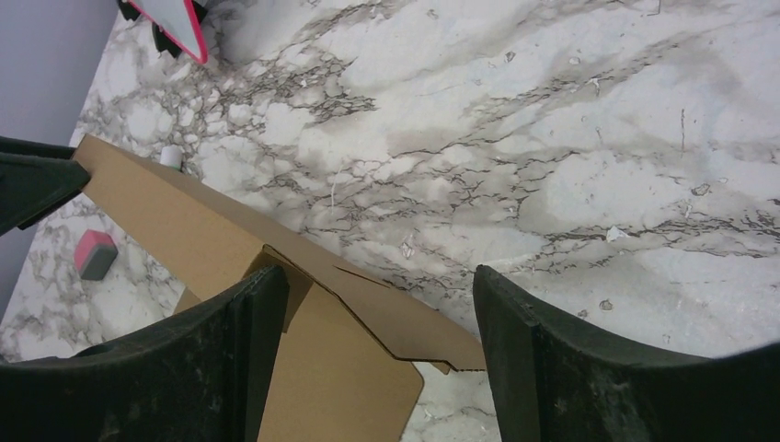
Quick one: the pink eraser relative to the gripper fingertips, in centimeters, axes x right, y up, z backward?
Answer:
[-32.2, -1.0, -28.7]
